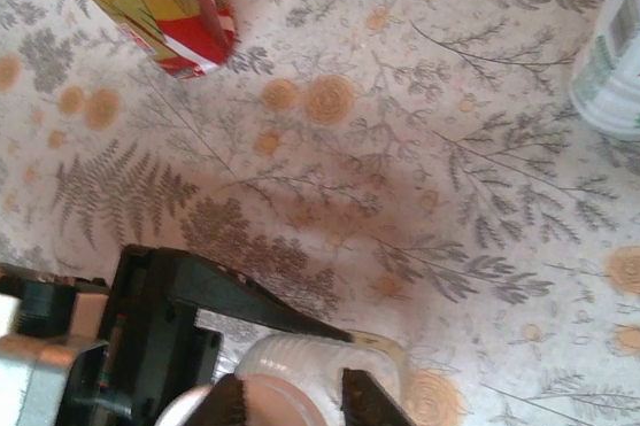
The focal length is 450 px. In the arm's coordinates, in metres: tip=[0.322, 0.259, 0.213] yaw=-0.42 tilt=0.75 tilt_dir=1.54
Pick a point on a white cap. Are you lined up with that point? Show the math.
White cap: pixel (287, 424)
Spot straight below the gripper: (403, 357)
Offset right in the picture ≈ -0.004 m
Offset up in the picture ≈ -0.007 m
Picture right, in the arm's axes = (cos(yaw), sin(yaw)) = (cos(-0.42), sin(-0.42)) = (0.913, -0.408)
Picture up, in the arm's axes = (-sin(yaw), cos(yaw)) = (0.408, 0.913)
Move = offset right × picture right + offset up × picture up = -0.004 × (0.913, -0.408) + (-0.007) × (0.408, 0.913) = (-0.007, -0.005) m
Target = tip + move = (0.322, 0.259) + (-0.007, -0.005) = (0.315, 0.254) m
Length of the move = √((-0.007)² + (-0.005)²) = 0.009 m
Lined up (within 0.02 m)? 0.009 < 0.02, so yes
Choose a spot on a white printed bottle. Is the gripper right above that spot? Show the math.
White printed bottle: pixel (619, 62)
Spot straight below the gripper: (403, 357)
Offset right in the picture ≈ 0.116 m
Offset up in the picture ≈ 0.134 m
Picture right, in the arm's axes = (cos(yaw), sin(yaw)) = (cos(-0.42), sin(-0.42)) = (0.913, -0.408)
Picture up, in the arm's axes = (-sin(yaw), cos(yaw)) = (0.408, 0.913)
Move = offset right × picture right + offset up × picture up = 0.116 × (0.913, -0.408) + 0.134 × (0.408, 0.913) = (0.161, 0.075) m
Target = tip + move = (0.322, 0.259) + (0.161, 0.075) = (0.483, 0.334) m
Length of the move = √(0.161² + 0.075²) = 0.178 m
Lined up (within 0.02 m)? 0.178 ≥ 0.02, so no
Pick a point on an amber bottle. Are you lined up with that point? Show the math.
Amber bottle: pixel (164, 9)
Spot straight below the gripper: (403, 357)
Offset right in the picture ≈ -0.127 m
Offset up in the picture ≈ 0.226 m
Picture right, in the arm's axes = (cos(yaw), sin(yaw)) = (cos(-0.42), sin(-0.42)) = (0.913, -0.408)
Picture up, in the arm's axes = (-sin(yaw), cos(yaw)) = (0.408, 0.913)
Move = offset right × picture right + offset up × picture up = -0.127 × (0.913, -0.408) + 0.226 × (0.408, 0.913) = (-0.024, 0.258) m
Target = tip + move = (0.322, 0.259) + (-0.024, 0.258) = (0.298, 0.517) m
Length of the move = √((-0.024)² + 0.258²) = 0.259 m
Lined up (within 0.02 m)? 0.259 ≥ 0.02, so no
